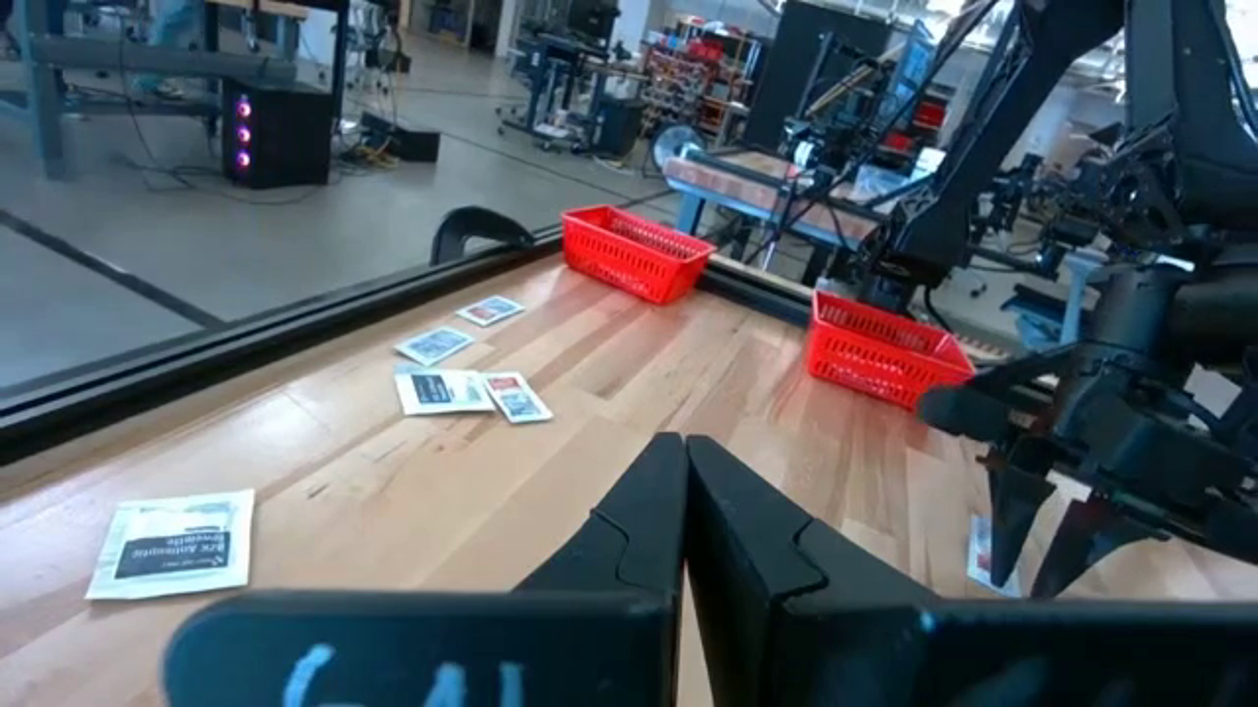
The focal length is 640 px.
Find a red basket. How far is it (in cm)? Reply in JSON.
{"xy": [622, 248], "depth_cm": 66.0}
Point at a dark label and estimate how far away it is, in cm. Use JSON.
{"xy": [193, 550], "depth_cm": 25.9}
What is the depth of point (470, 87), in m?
4.298
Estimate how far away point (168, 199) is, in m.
2.455
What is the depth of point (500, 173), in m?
3.856
